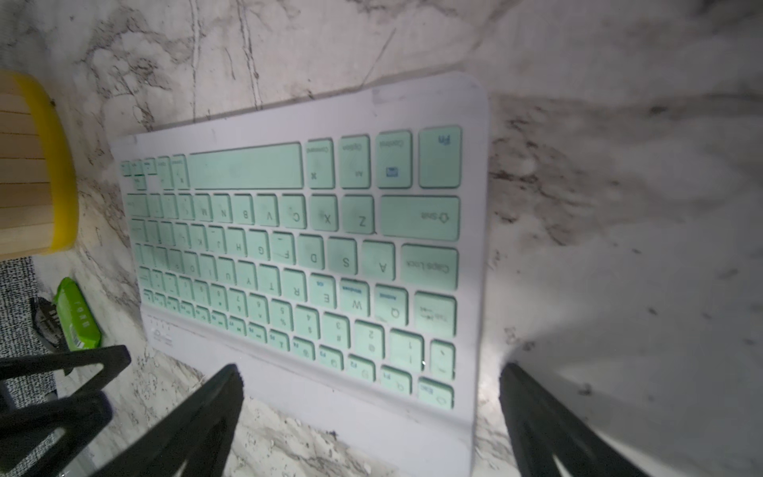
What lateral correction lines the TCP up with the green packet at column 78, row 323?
The left-right offset of the green packet at column 78, row 323 with respect to the end effector is 291 millimeters left.

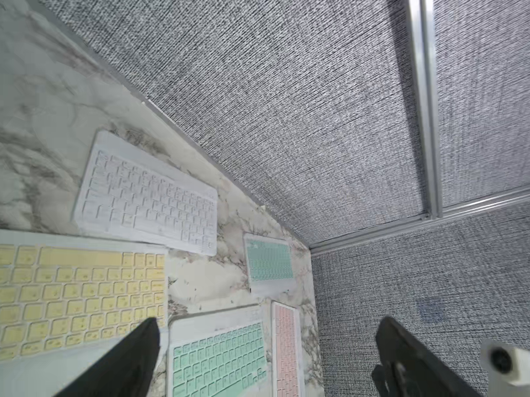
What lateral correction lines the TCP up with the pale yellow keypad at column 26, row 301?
The left-right offset of the pale yellow keypad at column 26, row 301 with respect to the end effector is 241 millimeters left.

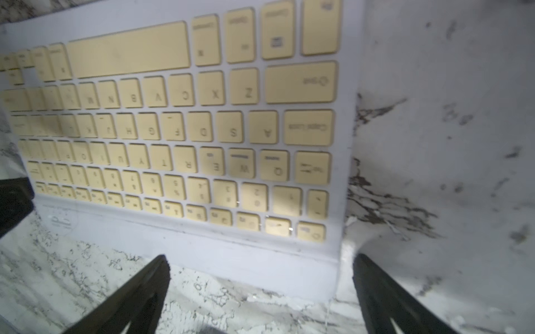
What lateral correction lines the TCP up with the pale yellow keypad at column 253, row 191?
The left-right offset of the pale yellow keypad at column 253, row 191 with respect to the end effector is 5 millimeters left.

